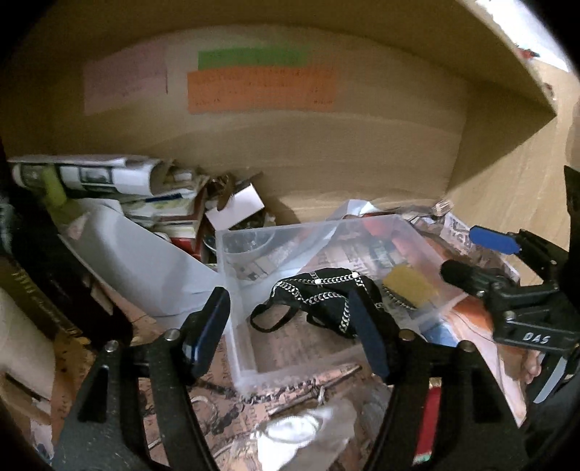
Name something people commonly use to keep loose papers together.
A paper clip
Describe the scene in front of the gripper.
A clear plastic bin holding a black stitched item and a yellowish block sits on a patterned cloth, with a curved tan surface behind it. Papers and assorted clutter are piled to the left and back. Black gripper parts reach in from the bottom and the sides.
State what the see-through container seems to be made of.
It seems to be made of clear plastic.
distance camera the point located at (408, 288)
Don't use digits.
nine inches
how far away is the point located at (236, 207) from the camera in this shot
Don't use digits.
eleven inches
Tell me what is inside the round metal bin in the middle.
The bin in the middle is a rectangular, see-through plastic one, and it holds a black strap-like item with white stitching and a yellowish block.
